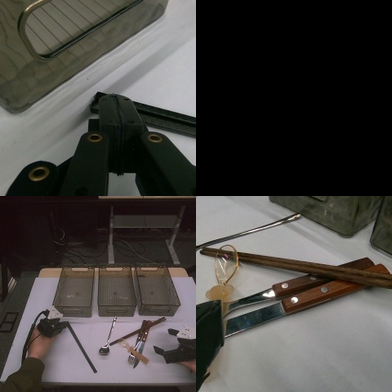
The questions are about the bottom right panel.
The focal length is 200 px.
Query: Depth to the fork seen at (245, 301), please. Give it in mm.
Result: roughly 174 mm
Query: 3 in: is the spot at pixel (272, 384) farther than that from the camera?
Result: yes
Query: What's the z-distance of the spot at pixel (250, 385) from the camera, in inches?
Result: roughly 5.2 in
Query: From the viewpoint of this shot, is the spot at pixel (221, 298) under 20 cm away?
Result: yes
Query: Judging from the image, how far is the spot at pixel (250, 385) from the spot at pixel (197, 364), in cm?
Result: roughly 7.4 cm
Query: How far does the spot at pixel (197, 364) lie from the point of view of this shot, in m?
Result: roughly 0.067 m
